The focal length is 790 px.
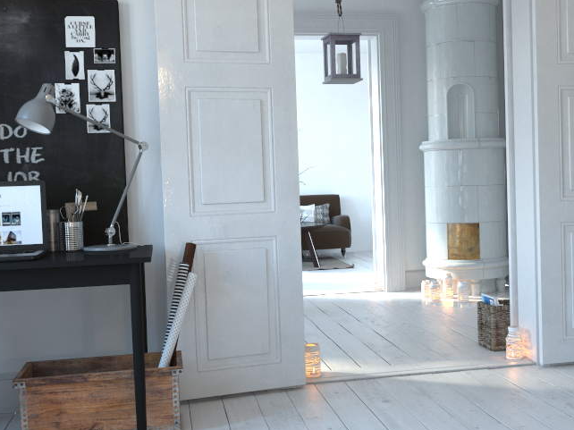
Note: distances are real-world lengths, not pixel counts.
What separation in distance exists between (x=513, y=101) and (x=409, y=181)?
2.82 metres

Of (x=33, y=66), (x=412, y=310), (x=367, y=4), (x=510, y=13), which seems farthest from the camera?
(x=367, y=4)

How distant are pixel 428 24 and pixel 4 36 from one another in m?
4.15

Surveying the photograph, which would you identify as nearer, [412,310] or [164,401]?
[164,401]

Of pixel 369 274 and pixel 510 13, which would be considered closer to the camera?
pixel 510 13

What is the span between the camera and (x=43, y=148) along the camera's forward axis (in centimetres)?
373

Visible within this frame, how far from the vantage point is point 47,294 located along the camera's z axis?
150 inches

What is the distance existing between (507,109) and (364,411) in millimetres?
1954

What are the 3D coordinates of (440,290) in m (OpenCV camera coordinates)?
(1.26, 0.62, 6.48)

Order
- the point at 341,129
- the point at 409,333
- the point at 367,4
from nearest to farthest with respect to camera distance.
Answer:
the point at 409,333 < the point at 367,4 < the point at 341,129

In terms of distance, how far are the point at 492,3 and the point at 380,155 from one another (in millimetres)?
1633

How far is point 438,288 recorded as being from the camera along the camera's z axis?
21.2 ft

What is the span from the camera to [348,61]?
17.6 feet

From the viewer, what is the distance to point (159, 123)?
370 centimetres

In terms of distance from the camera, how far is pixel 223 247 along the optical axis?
3801mm

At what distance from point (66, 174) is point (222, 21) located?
3.35ft

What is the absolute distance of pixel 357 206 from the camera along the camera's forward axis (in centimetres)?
1122

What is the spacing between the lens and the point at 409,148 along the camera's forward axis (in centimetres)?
719

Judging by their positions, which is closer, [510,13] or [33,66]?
[33,66]

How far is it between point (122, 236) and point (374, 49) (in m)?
4.08

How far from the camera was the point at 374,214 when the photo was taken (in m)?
7.43

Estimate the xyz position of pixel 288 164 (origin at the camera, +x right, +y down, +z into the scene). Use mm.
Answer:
(8, -249, 3881)

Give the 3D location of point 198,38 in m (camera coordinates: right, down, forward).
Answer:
(-0.41, -0.82, 3.73)
